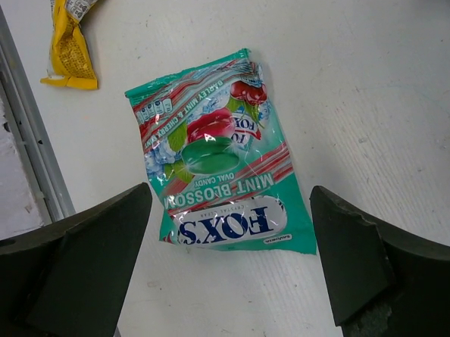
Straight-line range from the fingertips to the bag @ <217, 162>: nine centimetres.
